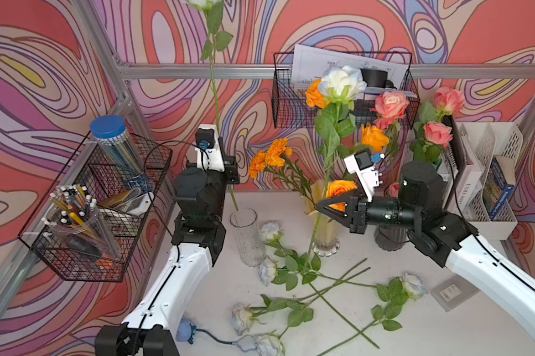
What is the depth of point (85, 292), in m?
0.814
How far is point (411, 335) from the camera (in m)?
0.895
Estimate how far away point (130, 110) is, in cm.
95.4
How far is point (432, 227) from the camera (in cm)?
55.1
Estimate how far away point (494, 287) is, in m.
0.491
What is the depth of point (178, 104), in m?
1.002
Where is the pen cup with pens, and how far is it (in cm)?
(77, 223), 60.4 cm
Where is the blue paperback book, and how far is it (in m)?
(497, 191), 1.025 m
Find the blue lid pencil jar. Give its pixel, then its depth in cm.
(111, 134), 71.2 cm
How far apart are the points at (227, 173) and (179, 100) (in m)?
0.456
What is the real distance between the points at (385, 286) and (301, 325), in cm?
25.9
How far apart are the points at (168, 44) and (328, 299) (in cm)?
80.9
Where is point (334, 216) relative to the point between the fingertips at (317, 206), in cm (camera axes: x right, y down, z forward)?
3.3, 2.1, -1.5
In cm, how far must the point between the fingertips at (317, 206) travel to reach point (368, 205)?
10.5
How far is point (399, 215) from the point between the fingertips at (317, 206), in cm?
16.1
